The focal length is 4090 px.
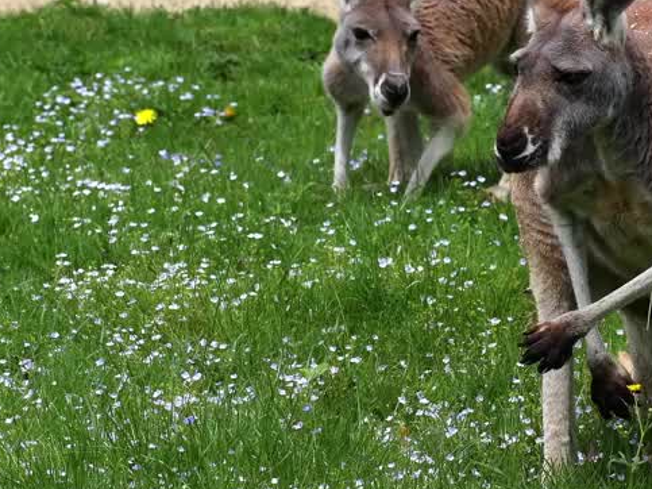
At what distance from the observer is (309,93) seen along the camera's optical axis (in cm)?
1733

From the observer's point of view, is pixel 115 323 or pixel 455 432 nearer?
pixel 455 432

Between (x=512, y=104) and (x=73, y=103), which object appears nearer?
(x=512, y=104)

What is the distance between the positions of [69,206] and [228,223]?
57cm

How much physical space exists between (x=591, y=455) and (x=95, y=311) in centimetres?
275

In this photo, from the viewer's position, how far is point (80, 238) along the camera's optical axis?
13.0 m

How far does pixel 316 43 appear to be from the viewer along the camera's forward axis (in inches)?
726

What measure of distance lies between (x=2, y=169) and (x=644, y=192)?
6221mm

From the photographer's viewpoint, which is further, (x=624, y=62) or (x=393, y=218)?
(x=393, y=218)

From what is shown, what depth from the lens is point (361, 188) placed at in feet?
48.4

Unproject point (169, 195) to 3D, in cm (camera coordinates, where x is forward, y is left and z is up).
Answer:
(1399, 54, 17)

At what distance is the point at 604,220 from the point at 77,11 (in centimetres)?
1039

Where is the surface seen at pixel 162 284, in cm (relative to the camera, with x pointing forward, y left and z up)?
(1210, 48, -12)

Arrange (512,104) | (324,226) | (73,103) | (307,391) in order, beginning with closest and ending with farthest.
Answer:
(512,104) < (307,391) < (324,226) < (73,103)

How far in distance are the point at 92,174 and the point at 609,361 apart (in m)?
5.63

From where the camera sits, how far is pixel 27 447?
9255 millimetres

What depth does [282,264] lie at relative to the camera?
1260 centimetres

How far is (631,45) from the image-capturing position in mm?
8849

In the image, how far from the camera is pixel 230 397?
1017 centimetres

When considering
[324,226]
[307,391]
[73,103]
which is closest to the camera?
[307,391]

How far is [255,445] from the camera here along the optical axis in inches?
367

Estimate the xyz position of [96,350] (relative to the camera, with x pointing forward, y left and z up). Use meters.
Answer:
(11.03, 0.62, -0.29)

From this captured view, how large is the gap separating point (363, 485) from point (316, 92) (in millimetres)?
8712
